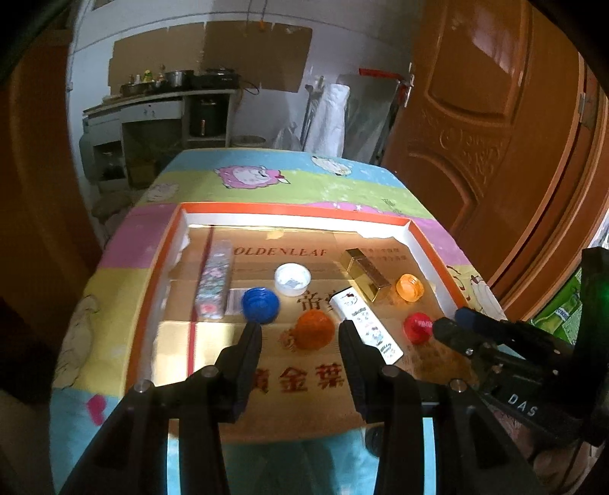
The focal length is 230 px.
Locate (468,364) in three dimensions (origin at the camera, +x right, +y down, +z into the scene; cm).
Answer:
(17.0, 10.1, 17.9)

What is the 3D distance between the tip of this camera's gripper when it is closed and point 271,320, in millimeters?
54

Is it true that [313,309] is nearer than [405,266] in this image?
Yes

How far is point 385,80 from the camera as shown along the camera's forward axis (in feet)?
3.280

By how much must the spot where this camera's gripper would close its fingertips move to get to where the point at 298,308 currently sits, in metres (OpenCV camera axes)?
(-0.002, 0.001, 0.064)

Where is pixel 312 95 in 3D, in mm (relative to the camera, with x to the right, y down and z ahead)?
(77, -1244, 1375)

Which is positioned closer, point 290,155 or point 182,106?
point 290,155

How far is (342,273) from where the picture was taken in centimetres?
23.7

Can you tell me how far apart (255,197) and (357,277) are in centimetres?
19.3

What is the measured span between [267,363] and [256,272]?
9.0cm

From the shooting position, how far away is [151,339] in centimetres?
14.3

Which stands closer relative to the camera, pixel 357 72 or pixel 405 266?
pixel 405 266

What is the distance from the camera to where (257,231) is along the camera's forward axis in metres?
0.265

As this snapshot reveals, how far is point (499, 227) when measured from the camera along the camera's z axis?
452 millimetres

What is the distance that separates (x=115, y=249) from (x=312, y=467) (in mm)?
280

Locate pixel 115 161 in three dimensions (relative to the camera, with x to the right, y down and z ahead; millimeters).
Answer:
(-1469, -827, 1259)

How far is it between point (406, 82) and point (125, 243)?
1174 millimetres

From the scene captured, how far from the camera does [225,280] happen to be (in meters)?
0.182

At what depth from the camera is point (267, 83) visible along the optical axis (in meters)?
1.492

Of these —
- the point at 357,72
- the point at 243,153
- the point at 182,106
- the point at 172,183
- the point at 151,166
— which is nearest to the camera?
the point at 172,183

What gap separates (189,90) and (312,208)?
4.948 feet

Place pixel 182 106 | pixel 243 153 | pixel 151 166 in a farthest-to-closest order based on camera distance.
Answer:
pixel 151 166 > pixel 182 106 > pixel 243 153

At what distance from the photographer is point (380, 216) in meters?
0.287

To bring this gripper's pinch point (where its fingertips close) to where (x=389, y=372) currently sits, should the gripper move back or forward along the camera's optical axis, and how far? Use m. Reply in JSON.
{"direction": "back", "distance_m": 0.055}

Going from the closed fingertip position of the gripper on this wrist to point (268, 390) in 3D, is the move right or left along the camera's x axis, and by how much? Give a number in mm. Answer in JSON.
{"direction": "left", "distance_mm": 23}

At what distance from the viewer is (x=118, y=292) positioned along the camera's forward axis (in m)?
0.169

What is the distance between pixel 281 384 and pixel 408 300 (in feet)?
0.502
